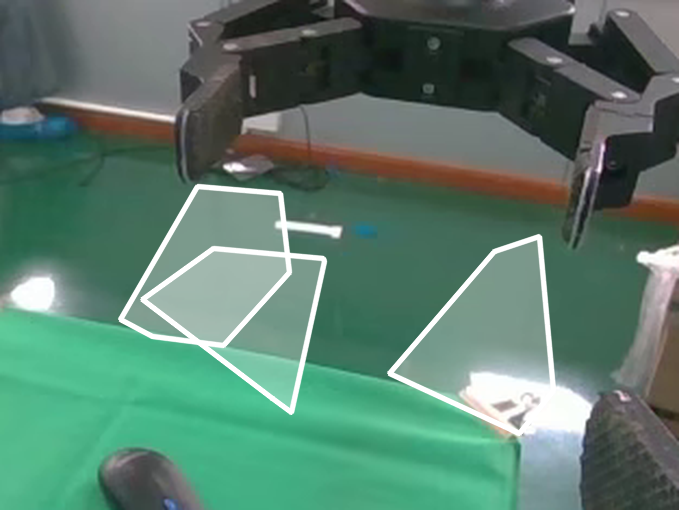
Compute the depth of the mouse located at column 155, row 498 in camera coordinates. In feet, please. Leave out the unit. 2.3
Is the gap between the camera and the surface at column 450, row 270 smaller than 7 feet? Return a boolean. False
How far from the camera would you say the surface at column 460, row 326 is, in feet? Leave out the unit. 8.8
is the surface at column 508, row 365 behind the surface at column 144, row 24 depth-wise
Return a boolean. False
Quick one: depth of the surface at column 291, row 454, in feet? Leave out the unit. 2.6
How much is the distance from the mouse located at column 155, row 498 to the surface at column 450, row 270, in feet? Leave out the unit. 7.7
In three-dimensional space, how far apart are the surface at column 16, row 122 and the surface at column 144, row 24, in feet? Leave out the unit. 2.0
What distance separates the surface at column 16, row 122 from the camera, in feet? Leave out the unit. 11.8
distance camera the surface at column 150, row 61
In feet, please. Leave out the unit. 11.8
